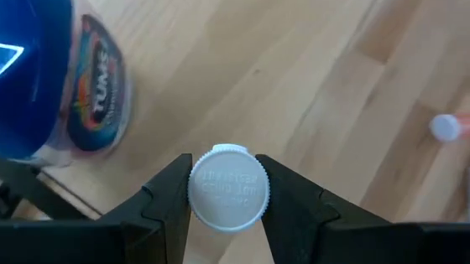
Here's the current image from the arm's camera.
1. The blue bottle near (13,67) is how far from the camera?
Roughly 79 millimetres from the viewpoint.
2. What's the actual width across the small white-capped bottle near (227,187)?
Probably around 26 millimetres.
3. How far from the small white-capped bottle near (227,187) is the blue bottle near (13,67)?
I'd say 74 millimetres.
